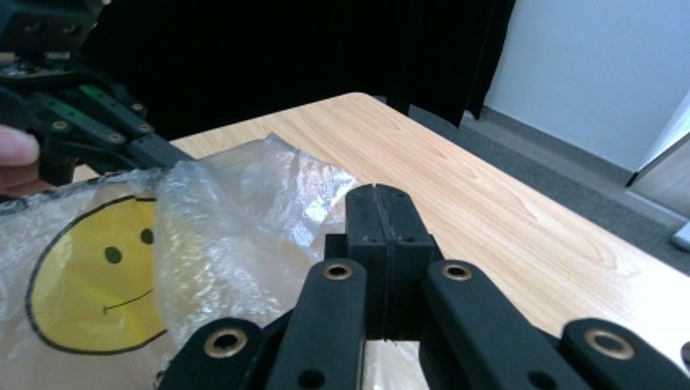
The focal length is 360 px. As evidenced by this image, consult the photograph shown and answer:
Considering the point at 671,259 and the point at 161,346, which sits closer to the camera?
the point at 161,346

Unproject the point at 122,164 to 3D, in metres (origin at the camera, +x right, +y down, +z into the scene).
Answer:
(-0.114, -0.015, 0.181)

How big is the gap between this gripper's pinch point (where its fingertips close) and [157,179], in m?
0.113

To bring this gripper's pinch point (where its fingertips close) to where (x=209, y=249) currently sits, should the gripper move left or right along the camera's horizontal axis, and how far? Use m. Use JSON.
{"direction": "left", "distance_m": 0.056}

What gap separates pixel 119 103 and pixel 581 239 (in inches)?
16.37

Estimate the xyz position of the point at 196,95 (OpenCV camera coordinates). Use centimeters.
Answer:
(-44.8, -30.2, 106.7)

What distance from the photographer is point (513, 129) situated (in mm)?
1725

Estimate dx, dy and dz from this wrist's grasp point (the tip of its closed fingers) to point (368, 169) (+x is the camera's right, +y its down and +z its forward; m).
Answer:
(0.022, -0.038, 0.333)

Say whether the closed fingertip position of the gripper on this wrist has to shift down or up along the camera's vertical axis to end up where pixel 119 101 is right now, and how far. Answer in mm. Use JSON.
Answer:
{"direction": "up", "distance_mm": 61}

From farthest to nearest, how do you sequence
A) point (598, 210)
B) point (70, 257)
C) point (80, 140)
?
point (598, 210) > point (80, 140) > point (70, 257)

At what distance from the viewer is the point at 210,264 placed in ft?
0.390

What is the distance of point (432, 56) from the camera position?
4.503 feet

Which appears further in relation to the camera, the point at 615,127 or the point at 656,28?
the point at 615,127

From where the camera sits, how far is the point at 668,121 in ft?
4.205

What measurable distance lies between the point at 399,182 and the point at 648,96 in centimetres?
141.0

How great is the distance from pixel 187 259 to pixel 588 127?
177.0 cm

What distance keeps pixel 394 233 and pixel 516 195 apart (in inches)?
14.84

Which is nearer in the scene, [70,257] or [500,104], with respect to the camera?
[70,257]

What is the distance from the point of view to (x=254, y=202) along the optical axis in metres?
0.152

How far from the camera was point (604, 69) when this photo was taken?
1.357 m

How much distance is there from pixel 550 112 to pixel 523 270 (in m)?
1.528

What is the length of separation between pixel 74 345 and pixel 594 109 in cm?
177.5

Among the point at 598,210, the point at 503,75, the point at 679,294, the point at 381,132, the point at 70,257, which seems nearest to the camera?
the point at 70,257

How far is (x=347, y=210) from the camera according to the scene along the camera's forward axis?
0.100 metres

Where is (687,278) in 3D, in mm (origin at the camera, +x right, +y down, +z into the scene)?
(314, 77, 323)

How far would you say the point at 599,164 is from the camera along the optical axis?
4.885 ft

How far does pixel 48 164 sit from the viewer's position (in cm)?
18.9
